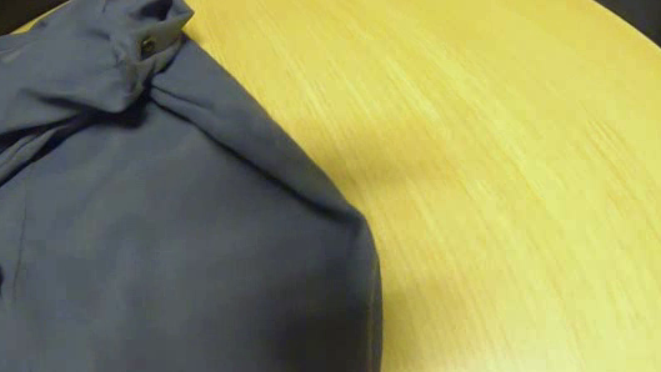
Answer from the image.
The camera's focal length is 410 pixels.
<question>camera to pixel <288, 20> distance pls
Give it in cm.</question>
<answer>29.9 centimetres.</answer>
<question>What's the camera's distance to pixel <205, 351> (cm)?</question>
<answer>14.5 centimetres.</answer>
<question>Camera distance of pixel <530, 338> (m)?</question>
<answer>0.144 metres.</answer>
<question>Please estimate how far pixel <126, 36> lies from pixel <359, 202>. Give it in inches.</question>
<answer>7.5 inches.</answer>
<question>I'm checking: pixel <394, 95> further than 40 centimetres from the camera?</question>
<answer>No.</answer>
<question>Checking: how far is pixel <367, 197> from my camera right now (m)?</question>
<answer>0.190 metres.</answer>
